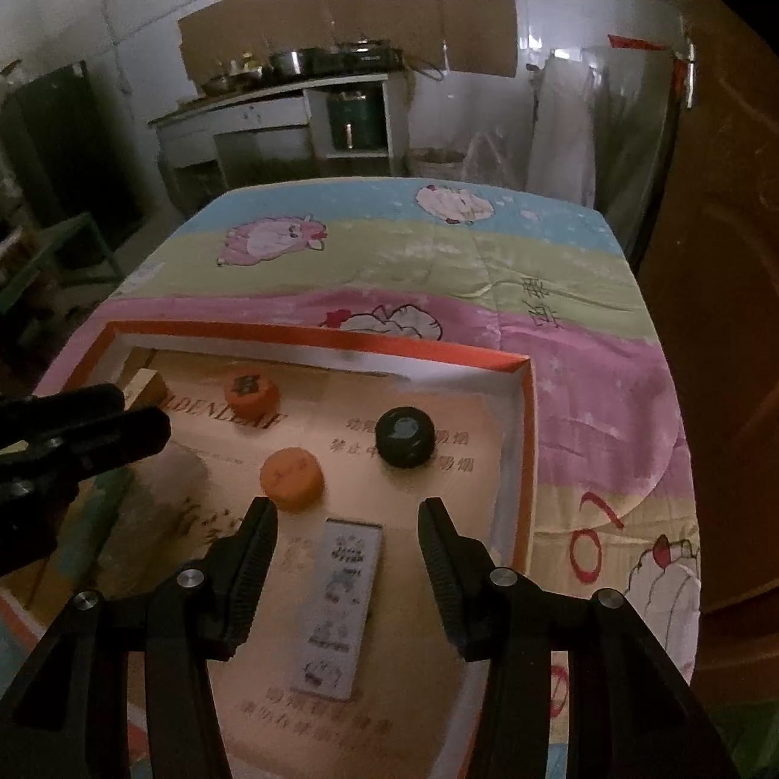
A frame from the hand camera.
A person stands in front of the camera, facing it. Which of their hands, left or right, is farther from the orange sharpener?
left
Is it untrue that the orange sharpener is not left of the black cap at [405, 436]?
yes
